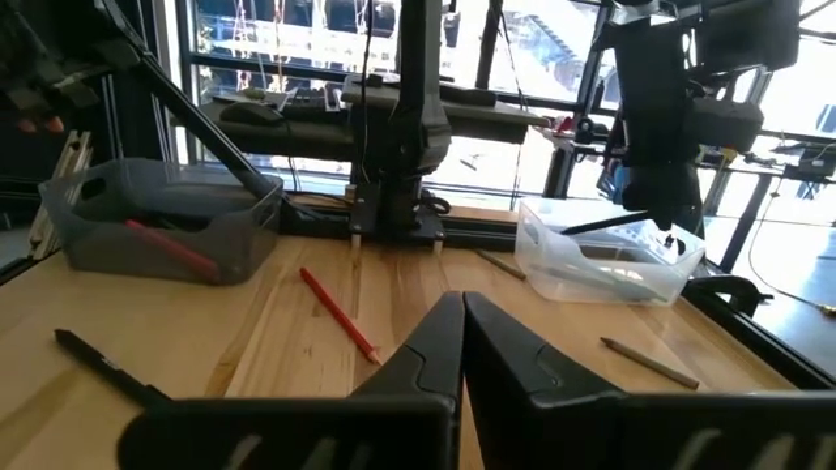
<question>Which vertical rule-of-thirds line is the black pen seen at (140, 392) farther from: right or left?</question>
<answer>right</answer>
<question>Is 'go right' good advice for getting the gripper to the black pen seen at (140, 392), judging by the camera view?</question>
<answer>no</answer>
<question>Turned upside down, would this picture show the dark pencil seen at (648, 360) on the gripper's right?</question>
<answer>no</answer>
